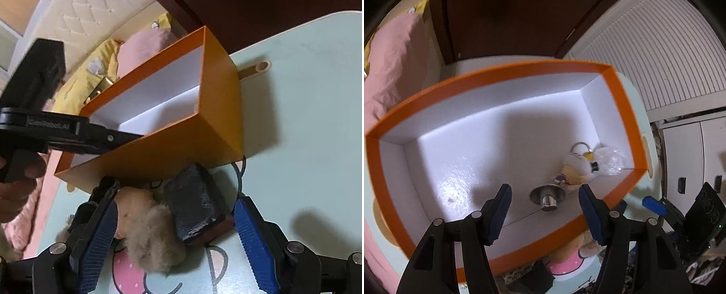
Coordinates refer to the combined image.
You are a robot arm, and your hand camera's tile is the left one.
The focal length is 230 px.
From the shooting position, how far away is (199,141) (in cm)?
17.9

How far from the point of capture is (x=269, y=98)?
21.1 cm

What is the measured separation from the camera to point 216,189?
171 mm

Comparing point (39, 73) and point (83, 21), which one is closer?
point (39, 73)

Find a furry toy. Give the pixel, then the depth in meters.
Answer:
(149, 232), 0.174 meters

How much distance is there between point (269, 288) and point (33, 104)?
0.693ft

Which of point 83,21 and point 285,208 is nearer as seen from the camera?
point 285,208

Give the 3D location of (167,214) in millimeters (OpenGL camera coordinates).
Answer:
(-10, -51, -173)

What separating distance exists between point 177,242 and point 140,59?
0.704 m

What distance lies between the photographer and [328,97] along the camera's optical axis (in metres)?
0.166

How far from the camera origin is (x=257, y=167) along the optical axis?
0.182 meters

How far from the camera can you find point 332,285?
6.0 cm

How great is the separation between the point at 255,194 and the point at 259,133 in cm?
5.7

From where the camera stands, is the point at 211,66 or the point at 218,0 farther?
the point at 218,0

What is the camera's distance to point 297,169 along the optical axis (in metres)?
0.157

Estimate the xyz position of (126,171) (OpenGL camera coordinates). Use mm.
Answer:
(-56, -25, -233)

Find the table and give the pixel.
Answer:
(328, 117)

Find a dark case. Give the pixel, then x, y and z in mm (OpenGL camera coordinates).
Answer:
(194, 203), at (10, -41, -165)

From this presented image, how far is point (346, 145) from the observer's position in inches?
5.46

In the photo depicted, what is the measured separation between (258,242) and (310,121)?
12.9cm
